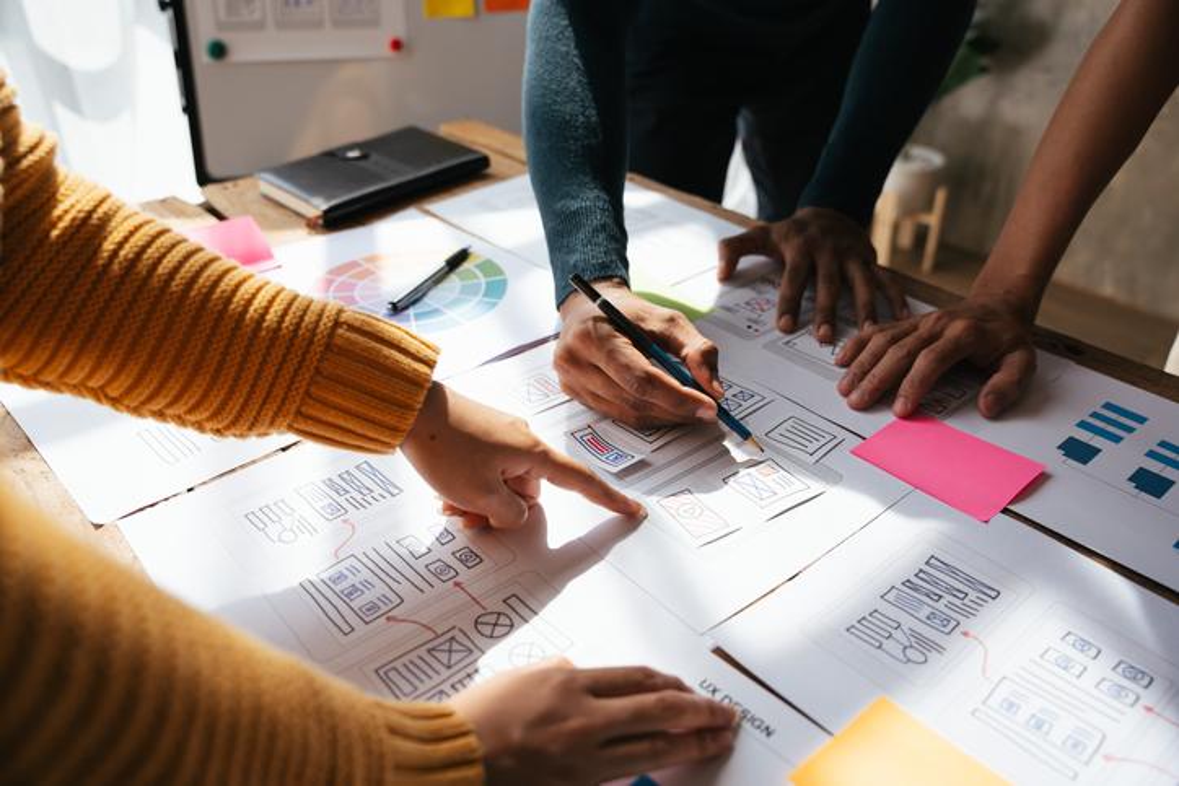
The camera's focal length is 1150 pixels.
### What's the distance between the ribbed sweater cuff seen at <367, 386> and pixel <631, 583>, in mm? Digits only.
171

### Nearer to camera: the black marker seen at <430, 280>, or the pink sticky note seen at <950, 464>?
pink sticky note

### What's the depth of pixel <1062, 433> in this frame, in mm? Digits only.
683

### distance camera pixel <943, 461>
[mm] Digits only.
658

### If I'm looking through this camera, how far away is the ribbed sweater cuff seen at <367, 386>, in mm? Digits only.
599

